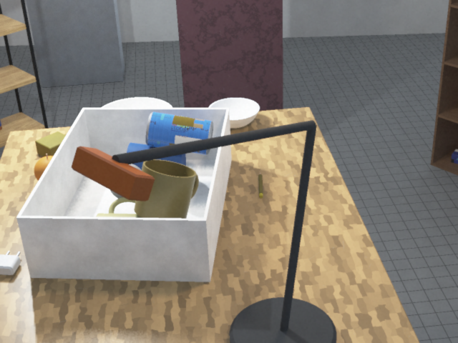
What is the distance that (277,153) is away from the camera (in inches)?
60.37

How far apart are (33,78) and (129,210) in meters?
1.569

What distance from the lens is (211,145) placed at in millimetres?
788

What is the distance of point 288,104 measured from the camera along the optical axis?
3.476 meters

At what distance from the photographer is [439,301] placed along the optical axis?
2222 mm

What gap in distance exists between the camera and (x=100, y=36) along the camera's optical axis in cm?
366.4

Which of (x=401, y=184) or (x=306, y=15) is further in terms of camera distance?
(x=306, y=15)

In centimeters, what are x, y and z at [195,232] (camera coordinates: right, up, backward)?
(-5.2, -9.5, -112.8)

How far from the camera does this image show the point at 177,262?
1.161 meters

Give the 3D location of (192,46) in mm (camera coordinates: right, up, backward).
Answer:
(-134, 467, -2710)

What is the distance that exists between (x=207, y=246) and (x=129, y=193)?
0.485 m

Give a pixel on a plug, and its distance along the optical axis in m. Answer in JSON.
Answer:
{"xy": [9, 264], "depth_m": 1.208}

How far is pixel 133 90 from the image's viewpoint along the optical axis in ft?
12.134

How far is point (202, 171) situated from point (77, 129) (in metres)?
0.262

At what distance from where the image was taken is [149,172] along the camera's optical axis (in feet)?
3.880

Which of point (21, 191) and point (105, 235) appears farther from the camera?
point (21, 191)

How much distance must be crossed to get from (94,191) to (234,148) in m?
0.318

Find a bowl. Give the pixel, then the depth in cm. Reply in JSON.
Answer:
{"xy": [238, 110], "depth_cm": 169.4}
